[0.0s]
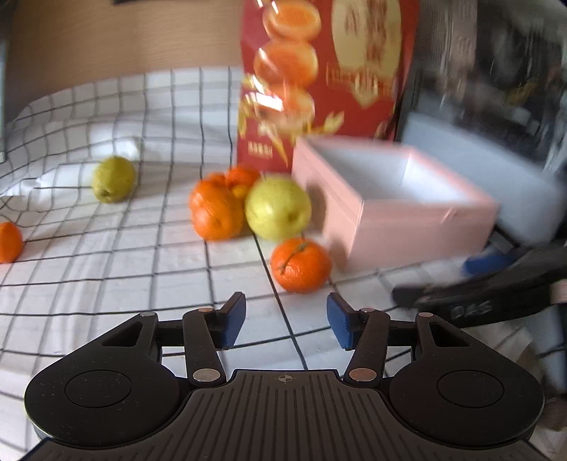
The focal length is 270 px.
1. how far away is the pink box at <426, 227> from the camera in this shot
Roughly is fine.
21 cm
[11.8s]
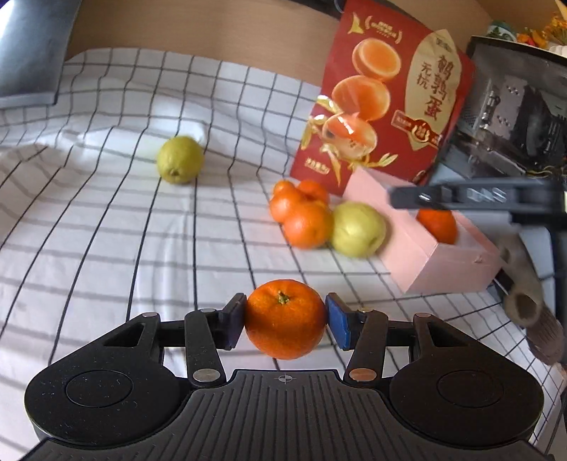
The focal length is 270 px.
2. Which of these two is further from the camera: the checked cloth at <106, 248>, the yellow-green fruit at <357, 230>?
the yellow-green fruit
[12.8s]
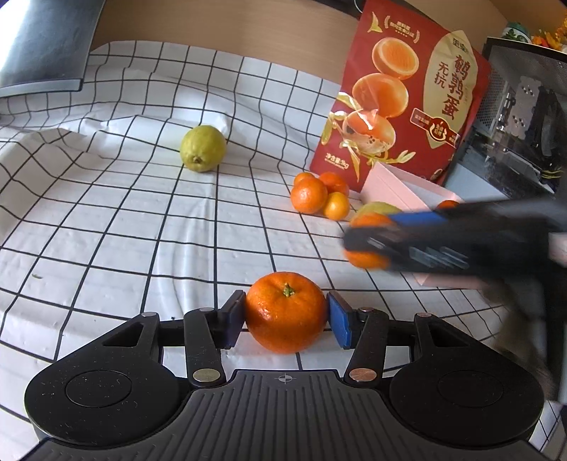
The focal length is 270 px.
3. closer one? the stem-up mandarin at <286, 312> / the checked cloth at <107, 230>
the stem-up mandarin
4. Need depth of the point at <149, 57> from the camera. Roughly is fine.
32 cm
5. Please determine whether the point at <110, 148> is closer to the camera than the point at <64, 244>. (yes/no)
no
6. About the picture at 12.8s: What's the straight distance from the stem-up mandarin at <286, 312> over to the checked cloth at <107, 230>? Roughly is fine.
16 cm
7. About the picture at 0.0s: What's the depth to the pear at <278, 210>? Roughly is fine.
22 cm
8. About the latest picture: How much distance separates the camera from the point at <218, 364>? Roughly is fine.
7 cm
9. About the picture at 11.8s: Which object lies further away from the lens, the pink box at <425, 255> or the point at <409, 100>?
the point at <409, 100>
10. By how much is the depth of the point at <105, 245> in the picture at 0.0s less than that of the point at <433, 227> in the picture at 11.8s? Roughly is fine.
13 cm
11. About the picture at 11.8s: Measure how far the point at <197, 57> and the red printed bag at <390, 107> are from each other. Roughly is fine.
31 cm
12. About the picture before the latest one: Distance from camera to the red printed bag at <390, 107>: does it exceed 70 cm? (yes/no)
no
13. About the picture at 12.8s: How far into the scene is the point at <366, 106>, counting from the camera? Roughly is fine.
36 cm
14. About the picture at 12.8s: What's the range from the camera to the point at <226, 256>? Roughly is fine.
21 cm
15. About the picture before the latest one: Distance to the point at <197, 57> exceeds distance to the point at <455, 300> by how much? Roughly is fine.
6 cm
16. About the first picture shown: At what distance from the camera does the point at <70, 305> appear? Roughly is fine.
16 cm
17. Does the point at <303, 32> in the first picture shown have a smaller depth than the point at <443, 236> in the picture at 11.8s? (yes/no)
yes
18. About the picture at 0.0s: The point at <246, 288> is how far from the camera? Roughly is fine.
20 cm
